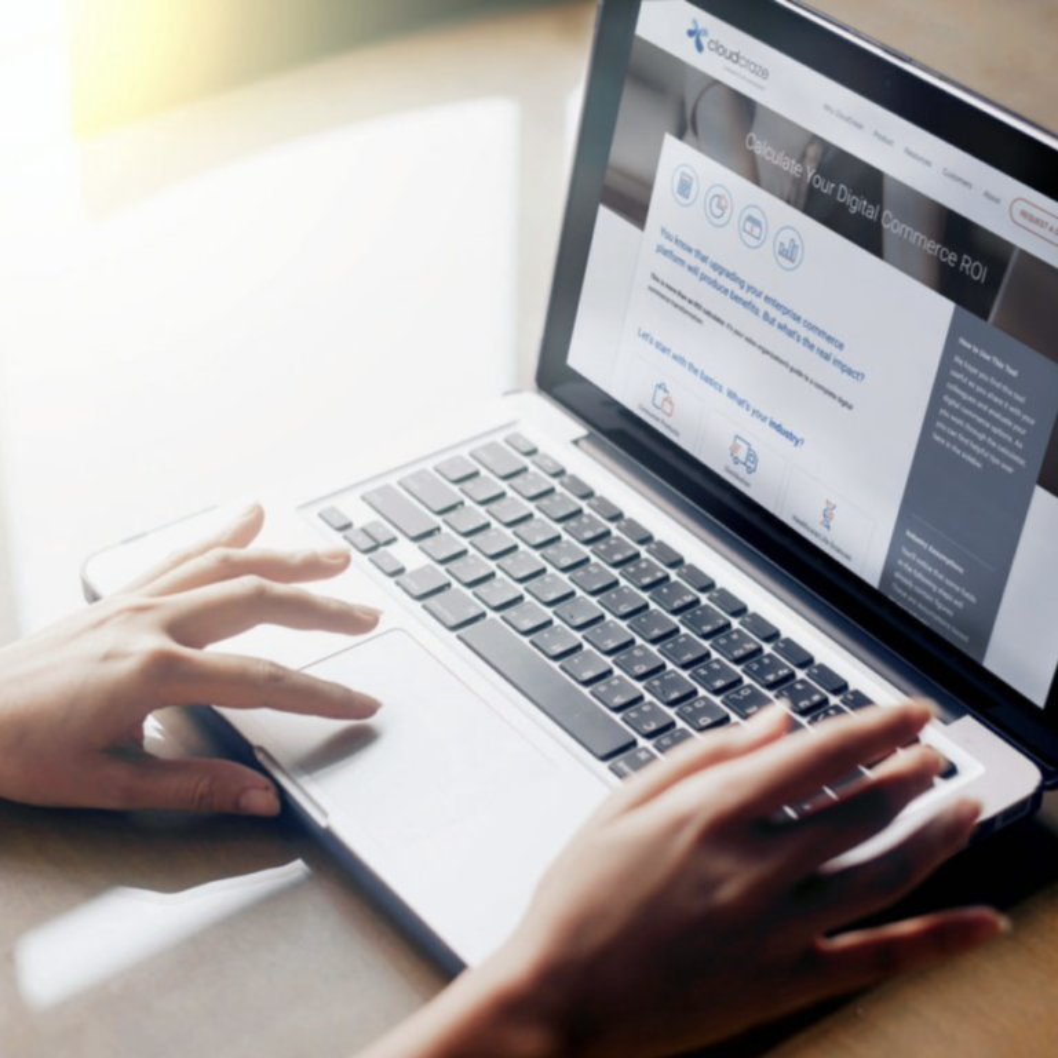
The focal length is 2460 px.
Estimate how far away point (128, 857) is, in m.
0.913
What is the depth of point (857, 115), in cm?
93.1
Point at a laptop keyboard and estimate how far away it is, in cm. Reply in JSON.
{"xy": [588, 605], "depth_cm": 99.4}
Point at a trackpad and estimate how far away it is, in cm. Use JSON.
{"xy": [412, 745], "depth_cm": 93.3}
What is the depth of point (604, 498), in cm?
105.1
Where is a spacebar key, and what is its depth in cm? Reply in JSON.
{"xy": [547, 689], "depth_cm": 95.3}
